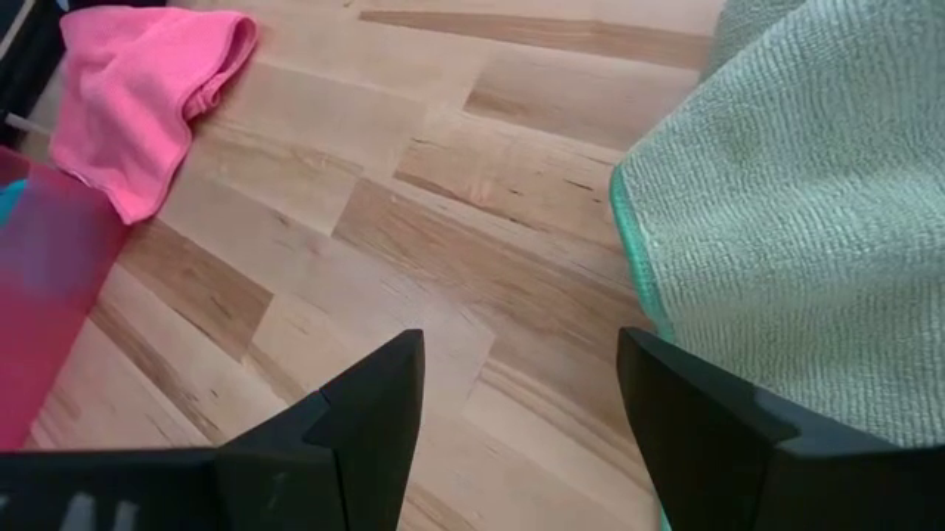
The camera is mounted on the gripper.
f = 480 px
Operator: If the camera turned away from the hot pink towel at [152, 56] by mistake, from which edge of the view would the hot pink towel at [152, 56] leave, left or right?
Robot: Left.
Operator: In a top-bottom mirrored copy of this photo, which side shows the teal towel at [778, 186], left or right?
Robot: Right.
